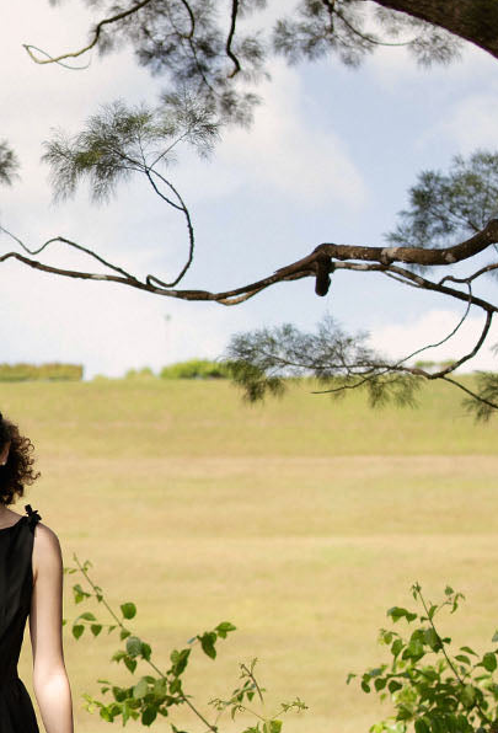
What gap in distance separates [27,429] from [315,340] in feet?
106

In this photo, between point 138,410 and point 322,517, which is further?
point 138,410

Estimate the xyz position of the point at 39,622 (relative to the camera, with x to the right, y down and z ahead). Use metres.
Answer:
(-0.42, 0.51, 2.77)

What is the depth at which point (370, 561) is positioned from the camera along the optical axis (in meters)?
20.2

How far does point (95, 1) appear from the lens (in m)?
5.75

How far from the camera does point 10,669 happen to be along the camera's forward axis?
109 inches

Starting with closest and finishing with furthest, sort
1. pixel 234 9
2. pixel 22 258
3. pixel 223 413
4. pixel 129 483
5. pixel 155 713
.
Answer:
pixel 155 713, pixel 22 258, pixel 234 9, pixel 129 483, pixel 223 413

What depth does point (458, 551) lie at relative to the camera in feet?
68.7

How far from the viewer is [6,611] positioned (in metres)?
2.75

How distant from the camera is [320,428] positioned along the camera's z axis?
128 ft

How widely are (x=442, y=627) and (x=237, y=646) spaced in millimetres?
2131

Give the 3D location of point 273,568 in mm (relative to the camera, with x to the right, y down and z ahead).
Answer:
(341, 2840, 19777)

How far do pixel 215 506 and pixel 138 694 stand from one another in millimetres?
23909

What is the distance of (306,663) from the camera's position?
13819 millimetres

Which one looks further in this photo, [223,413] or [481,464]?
[223,413]

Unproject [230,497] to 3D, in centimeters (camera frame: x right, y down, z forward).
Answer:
(-37, 260, 2787)

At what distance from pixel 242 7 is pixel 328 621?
36.7 feet

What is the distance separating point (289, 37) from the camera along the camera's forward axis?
19.3 feet

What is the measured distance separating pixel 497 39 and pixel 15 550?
1344mm

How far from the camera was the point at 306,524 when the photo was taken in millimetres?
24504

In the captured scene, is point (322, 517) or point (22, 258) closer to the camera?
point (22, 258)

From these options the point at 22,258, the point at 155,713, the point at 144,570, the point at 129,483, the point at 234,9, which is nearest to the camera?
the point at 155,713

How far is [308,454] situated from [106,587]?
57.0 feet
